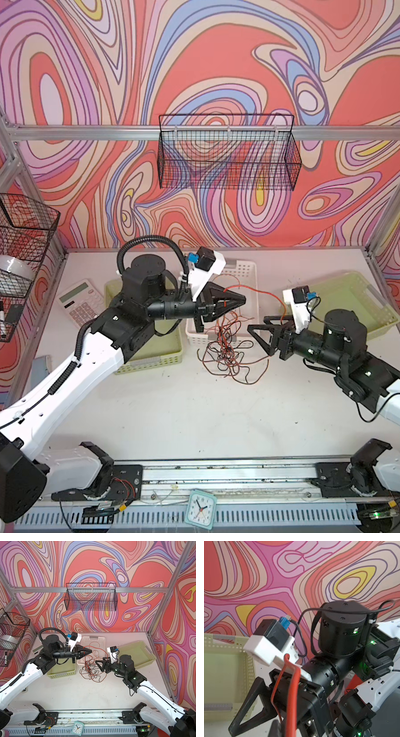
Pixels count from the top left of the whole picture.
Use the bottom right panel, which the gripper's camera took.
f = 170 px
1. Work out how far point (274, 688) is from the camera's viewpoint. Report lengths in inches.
9 in
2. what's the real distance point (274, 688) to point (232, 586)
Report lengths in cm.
55 cm
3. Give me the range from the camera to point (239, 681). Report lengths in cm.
56 cm
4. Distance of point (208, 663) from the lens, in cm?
58 cm
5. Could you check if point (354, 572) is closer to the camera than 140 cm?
yes
